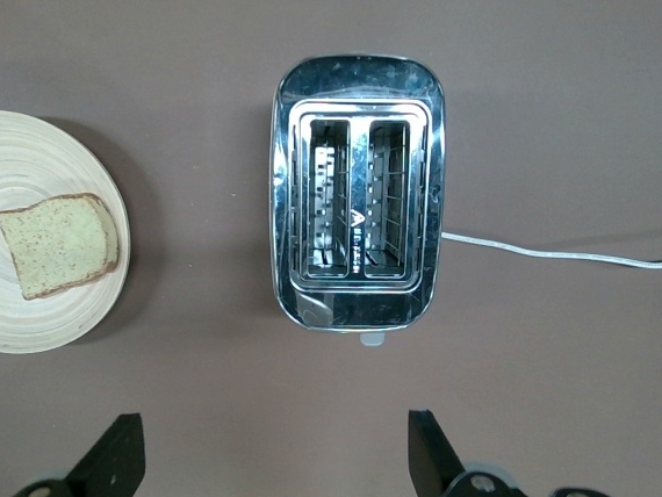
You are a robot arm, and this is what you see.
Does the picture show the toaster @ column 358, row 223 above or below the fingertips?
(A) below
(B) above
B
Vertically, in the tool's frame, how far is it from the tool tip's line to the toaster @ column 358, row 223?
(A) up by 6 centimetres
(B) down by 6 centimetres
A
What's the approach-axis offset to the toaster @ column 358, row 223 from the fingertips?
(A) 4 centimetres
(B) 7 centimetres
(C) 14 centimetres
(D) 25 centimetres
D
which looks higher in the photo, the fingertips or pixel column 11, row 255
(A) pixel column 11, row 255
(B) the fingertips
A
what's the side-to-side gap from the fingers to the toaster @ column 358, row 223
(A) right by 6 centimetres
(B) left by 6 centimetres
A
